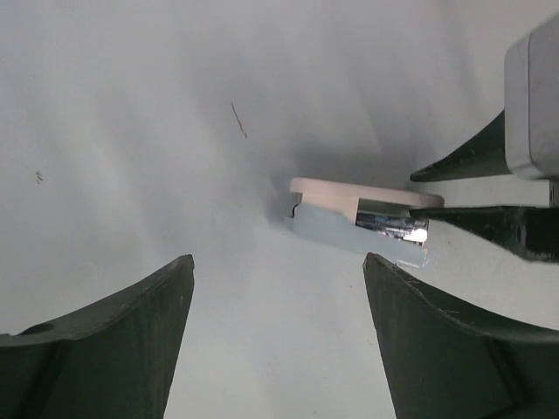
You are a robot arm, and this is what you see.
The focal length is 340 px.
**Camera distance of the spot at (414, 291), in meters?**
It's 0.096 meters away.

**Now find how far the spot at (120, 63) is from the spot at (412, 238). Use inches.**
Best guess: 8.9 inches.

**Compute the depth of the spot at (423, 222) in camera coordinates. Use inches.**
Looks like 9.0 inches.

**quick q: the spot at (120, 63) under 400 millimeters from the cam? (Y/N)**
Y

